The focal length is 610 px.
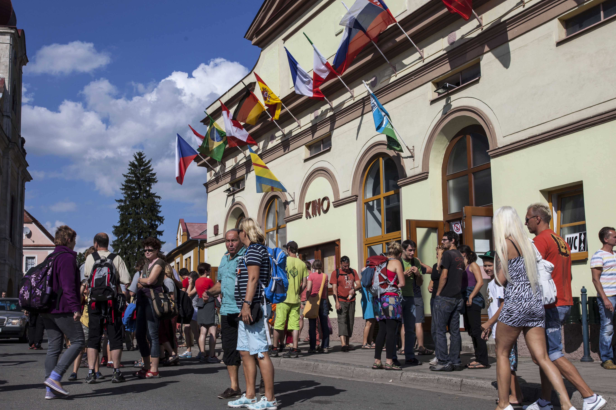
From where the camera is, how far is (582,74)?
413 inches

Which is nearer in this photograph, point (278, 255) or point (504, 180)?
point (278, 255)

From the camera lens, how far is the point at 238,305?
6.44 metres

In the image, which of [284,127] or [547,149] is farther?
[284,127]

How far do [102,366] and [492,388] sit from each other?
6.71m

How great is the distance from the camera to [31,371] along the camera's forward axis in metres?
9.75

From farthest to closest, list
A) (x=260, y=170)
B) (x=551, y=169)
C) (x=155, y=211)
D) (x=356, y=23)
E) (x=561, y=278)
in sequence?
(x=155, y=211)
(x=260, y=170)
(x=356, y=23)
(x=551, y=169)
(x=561, y=278)

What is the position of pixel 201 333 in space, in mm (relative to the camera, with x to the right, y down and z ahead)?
(-2092, 2526, 11939)

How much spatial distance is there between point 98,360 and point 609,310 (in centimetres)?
728

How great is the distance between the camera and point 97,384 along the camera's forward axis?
26.2ft

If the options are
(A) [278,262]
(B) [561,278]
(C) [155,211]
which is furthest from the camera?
(C) [155,211]

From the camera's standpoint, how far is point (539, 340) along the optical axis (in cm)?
540

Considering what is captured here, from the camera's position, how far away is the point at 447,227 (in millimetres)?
13843

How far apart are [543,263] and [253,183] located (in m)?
18.0

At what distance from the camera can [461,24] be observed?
13430 mm

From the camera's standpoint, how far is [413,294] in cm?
1033

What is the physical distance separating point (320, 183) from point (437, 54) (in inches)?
233

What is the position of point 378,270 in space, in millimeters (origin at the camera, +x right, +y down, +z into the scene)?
(1039, 957, 8948)

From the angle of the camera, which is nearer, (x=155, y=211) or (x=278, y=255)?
(x=278, y=255)

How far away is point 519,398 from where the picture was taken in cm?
617

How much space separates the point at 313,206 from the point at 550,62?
915 cm

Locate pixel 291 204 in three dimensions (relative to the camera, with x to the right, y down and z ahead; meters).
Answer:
(-0.53, -0.02, 20.13)

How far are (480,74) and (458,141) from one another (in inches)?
62.4
